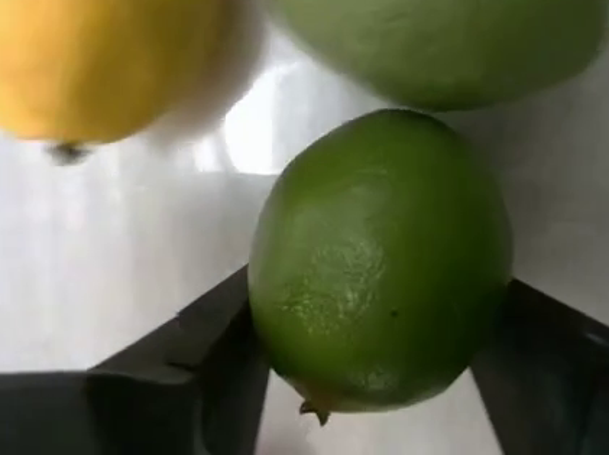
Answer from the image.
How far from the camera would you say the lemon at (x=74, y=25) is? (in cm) Looks like 7.3 centimetres.
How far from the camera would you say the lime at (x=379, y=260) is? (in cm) Looks like 6.9 centimetres.
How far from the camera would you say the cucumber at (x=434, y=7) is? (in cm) Looks like 7.4 centimetres.
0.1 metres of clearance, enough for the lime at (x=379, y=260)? Yes
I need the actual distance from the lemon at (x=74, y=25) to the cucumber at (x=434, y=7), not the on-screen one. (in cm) Looks like 5.7 centimetres.
